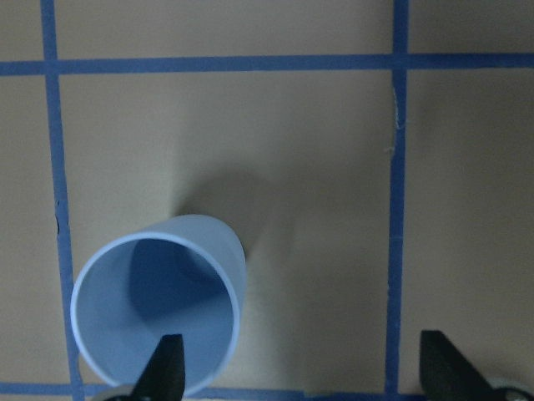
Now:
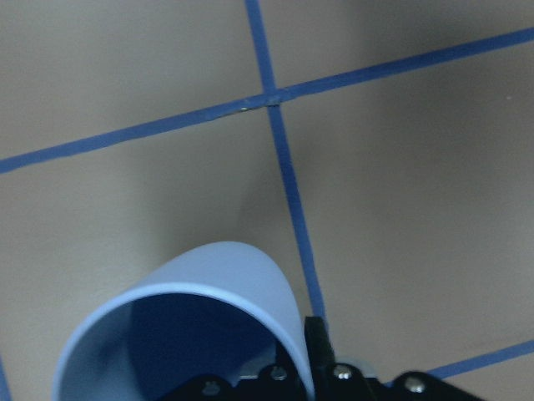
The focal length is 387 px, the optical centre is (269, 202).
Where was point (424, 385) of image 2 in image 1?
on the gripper
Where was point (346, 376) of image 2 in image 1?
on the gripper
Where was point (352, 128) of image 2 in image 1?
out of view
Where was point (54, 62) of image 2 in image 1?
out of view
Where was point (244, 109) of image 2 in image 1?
out of view
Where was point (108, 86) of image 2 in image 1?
out of view
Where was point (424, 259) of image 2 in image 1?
out of view
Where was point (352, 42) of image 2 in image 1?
out of view
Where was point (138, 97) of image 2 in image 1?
out of view
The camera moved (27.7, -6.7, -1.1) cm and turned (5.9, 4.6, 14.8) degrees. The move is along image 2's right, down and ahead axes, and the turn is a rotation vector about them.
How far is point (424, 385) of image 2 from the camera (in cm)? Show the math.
Match in image 1: it moves with the camera, so can't triangulate
Depth: about 10.3 cm
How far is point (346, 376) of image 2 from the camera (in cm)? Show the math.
Match in image 1: it moves with the camera, so can't triangulate
Depth: about 11.1 cm
